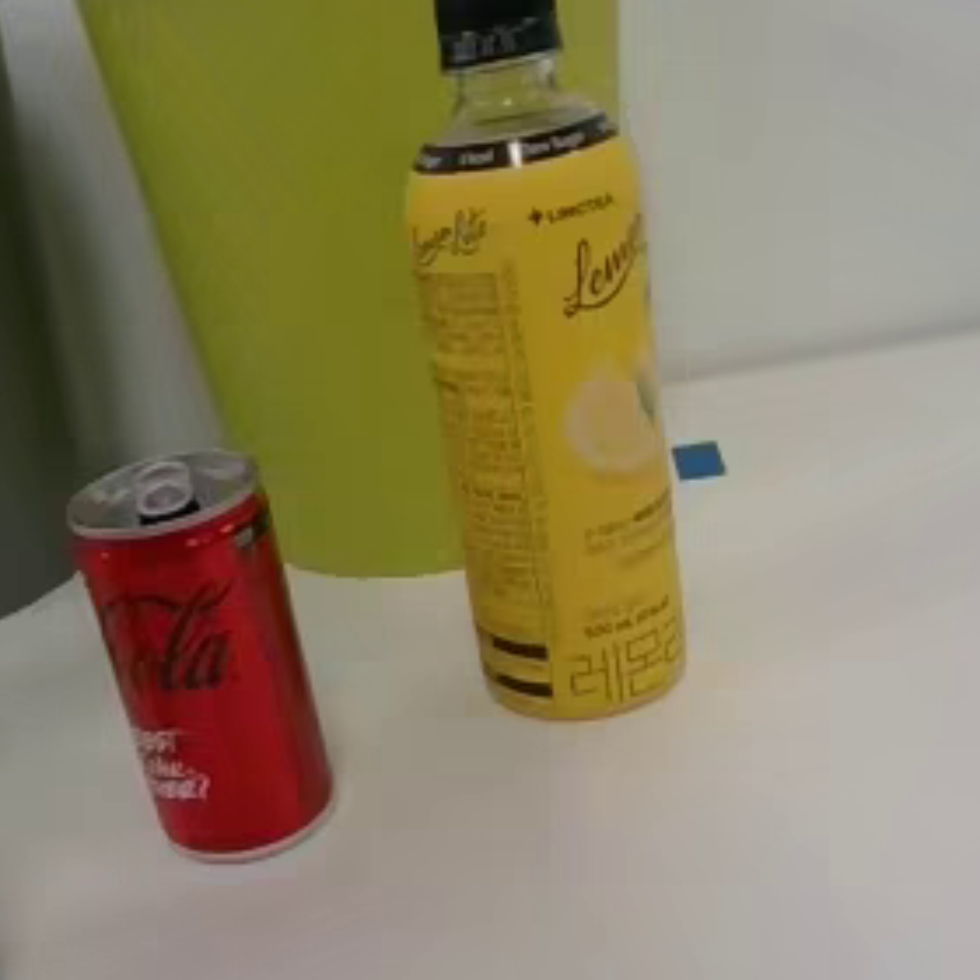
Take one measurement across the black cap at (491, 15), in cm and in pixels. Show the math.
True size ≈ 2.9 cm
Endpoints: (438, 26), (555, 2)
Size in pixels = √((555 − 438)² + (26 − 2)²) = 119 px
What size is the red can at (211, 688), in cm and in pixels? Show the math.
True size ≈ 11.4 cm
Endpoints: (154, 459), (253, 857)
Size in pixels = √((253 − 154)² + (857 − 459)²) = 410 px
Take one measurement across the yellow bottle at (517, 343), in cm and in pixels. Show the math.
True size ≈ 5.8 cm
Endpoints: (432, 353), (648, 330)
Size in pixels = √((648 − 432)² + (353 − 330)²) = 217 px
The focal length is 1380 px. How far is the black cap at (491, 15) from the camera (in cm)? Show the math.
Distance from the camera = focal length × true size / size in pixels = 1380 × 2.9 / 119 = 33.6 cm
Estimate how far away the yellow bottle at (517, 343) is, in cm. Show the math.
Distance from the camera = focal length × true size / size in pixels = 1380 × 5.8 / 217 = 36.9 cm
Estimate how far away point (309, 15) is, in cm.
42.1
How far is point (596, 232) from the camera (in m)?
0.347
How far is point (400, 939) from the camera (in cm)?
34.7
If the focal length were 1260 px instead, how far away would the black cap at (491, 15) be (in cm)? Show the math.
Distance from the camera = focal length × true size / size in pixels = 1260 × 2.9 / 119 = 30.7 cm
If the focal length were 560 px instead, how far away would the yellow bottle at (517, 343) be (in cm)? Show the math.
Distance from the camera = focal length × true size / size in pixels = 560 × 5.8 / 217 = 15.0 cm
